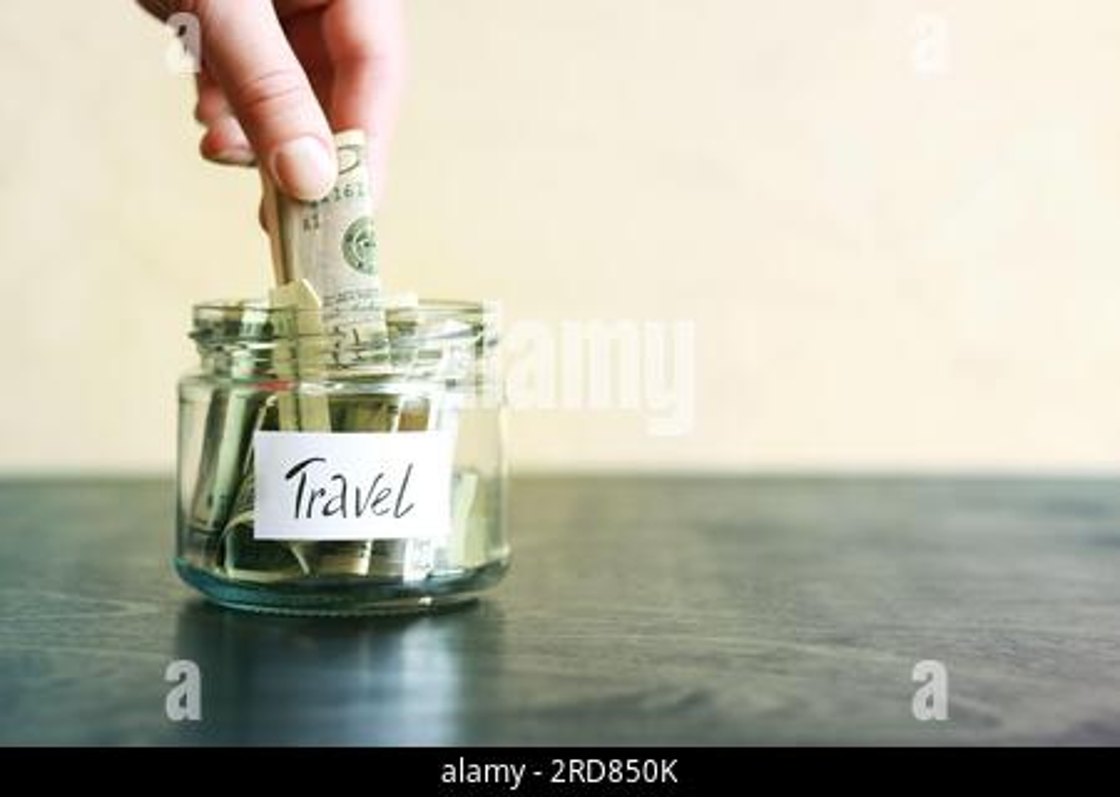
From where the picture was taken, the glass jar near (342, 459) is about 65.3 centimetres away.
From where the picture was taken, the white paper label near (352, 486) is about 64.8 centimetres away.
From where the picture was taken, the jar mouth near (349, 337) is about 65.9 centimetres away.
